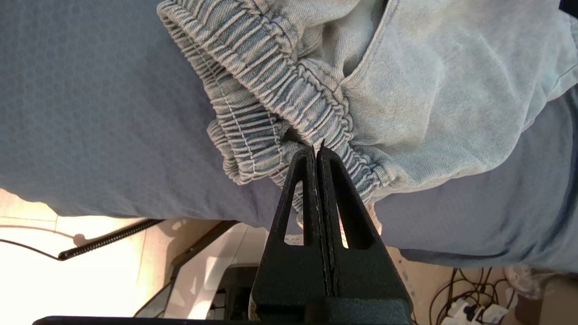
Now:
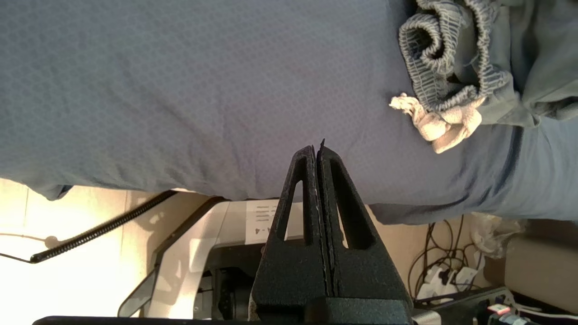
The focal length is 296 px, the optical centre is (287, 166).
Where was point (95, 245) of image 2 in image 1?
[116, 250]
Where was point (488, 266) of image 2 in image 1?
[521, 305]
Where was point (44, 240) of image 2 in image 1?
[73, 237]
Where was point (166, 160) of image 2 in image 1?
[183, 203]
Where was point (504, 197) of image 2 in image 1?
[550, 255]
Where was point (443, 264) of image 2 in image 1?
[470, 298]
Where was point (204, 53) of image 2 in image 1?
hidden
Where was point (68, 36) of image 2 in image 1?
[92, 83]
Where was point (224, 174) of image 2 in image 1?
[242, 218]
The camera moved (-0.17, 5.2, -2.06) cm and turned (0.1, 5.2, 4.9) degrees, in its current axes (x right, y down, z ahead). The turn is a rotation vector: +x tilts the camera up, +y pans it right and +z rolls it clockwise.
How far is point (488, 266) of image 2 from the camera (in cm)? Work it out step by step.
In image 1: (521, 305)
Lens distortion: small
Corrected for the turn = (521, 305) rotated by (-0.1, -5.2, -4.9) degrees = (490, 279)
Shift in y = 279 - 266 = 13 px
Pixels from centre = 279 - 166 = 113 px
Depth = (focal length · move down - pixels from centre · move ahead) / shift = (296 · 5.2 - 113 · (-2.06)) / 13 = (1539.2 - (-232.78)) / 13 = 1771.98 / 13 = 136.3 cm
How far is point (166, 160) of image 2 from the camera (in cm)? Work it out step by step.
In image 1: (183, 203)
Lens distortion: small
Corrected for the turn = (183, 203) rotated by (-0.1, -5.2, -4.9) degrees = (156, 215)
Shift in y = 215 - 160 = 55 px
Pixels from centre = 215 - 166 = 49 px
Depth = (focal length · move down - pixels from centre · move ahead) / shift = (296 · 5.2 - 49 · (-2.06)) / 55 = (1539.2 - (-100.94)) / 55 = 1640.14 / 55 = 29.8 cm
